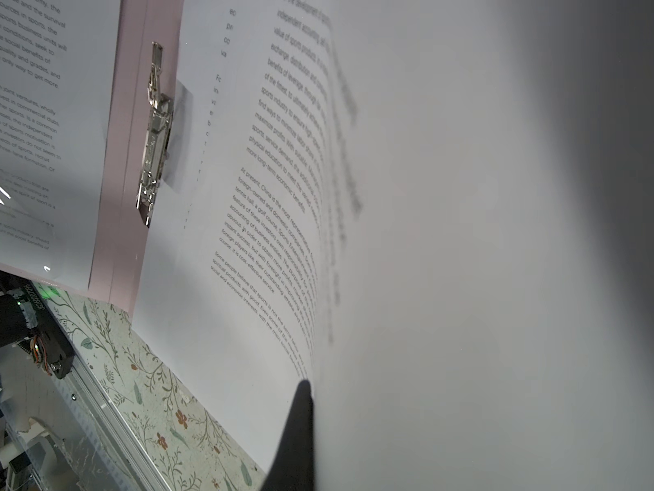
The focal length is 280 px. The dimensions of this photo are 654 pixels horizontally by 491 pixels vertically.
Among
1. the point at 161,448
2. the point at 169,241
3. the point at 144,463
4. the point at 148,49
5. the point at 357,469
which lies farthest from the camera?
the point at 144,463

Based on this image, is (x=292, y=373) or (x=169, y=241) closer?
(x=292, y=373)

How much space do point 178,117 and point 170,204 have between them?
0.060m

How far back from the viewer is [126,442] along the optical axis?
13.73 inches

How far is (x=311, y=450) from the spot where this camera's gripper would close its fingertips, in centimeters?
3.0

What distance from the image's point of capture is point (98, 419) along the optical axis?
370 millimetres

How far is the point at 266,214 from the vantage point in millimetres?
169

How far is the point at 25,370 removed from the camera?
46.5cm

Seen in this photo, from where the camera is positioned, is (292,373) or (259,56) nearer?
(259,56)

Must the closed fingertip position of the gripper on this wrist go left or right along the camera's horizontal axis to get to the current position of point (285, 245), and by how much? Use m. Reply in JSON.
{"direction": "left", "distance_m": 0.021}

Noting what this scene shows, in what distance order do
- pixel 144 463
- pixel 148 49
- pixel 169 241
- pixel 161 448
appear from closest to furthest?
1. pixel 148 49
2. pixel 169 241
3. pixel 161 448
4. pixel 144 463

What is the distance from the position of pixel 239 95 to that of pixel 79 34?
0.123 m

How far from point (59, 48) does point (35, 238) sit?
0.523 feet

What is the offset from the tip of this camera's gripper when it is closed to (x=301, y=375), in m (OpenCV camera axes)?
(-0.013, 0.034, 0.095)

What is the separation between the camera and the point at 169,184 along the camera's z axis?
0.198 metres

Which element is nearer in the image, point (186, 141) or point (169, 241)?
point (186, 141)

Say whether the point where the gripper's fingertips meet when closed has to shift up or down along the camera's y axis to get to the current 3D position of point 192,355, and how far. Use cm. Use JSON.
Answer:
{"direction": "down", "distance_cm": 4.1}

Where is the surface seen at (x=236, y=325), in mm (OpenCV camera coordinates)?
(-68, 55, 205)

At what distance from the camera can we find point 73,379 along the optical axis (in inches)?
14.79

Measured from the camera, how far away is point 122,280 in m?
0.257

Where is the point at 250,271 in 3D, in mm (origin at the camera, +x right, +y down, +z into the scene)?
(-53, 17, 187)

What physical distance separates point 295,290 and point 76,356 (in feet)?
1.258

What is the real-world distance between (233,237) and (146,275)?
0.114 meters

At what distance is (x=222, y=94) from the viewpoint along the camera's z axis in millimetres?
158

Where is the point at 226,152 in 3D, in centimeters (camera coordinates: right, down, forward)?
(-6.4, -5.5, 16.9)

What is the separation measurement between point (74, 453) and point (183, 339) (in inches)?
17.13

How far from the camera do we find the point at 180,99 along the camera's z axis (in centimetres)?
17.1
